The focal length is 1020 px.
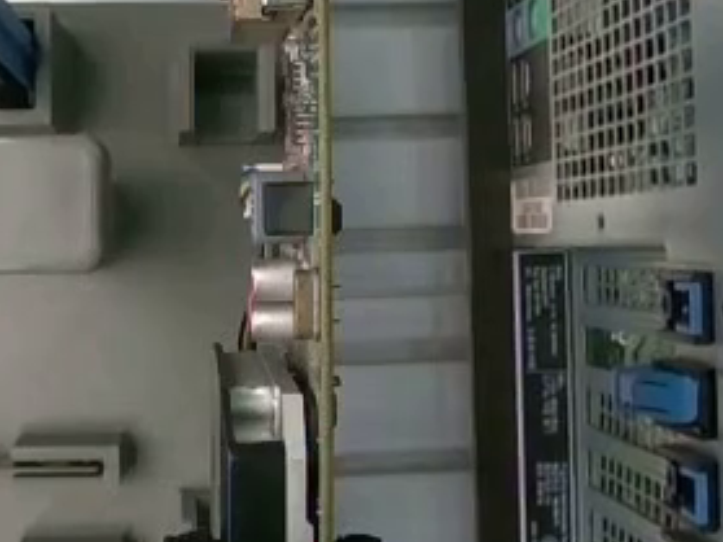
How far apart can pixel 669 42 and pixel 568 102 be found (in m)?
0.063

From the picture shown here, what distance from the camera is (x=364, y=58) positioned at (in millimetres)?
368

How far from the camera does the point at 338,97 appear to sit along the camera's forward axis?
367mm

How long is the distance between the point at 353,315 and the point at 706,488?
0.163m

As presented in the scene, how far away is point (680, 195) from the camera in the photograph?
24.3cm

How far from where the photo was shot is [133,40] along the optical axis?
349mm

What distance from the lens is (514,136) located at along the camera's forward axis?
35.1cm

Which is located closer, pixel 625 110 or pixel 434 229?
pixel 625 110

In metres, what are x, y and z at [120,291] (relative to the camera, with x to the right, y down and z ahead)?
(-0.085, 0.007, 0.351)

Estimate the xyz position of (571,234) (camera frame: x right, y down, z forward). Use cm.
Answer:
(6.0, -1.1, 30.7)

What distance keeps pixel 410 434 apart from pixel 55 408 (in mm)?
127

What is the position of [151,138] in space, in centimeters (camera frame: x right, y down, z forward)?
(-7.4, -4.6, 35.1)

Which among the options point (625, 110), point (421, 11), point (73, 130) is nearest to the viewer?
point (625, 110)

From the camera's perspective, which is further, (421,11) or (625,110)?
(421,11)

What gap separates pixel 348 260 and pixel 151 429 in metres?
0.092

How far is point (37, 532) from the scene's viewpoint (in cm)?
34.7

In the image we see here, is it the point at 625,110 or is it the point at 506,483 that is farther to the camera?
the point at 506,483

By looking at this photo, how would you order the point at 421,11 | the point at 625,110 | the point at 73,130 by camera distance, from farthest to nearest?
the point at 421,11, the point at 73,130, the point at 625,110

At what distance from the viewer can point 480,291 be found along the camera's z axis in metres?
0.358

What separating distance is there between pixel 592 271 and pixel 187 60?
0.482ft

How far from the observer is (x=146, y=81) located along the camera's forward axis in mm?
350

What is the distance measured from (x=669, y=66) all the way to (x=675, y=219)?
3.5cm

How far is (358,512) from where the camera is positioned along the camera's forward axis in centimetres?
37.3
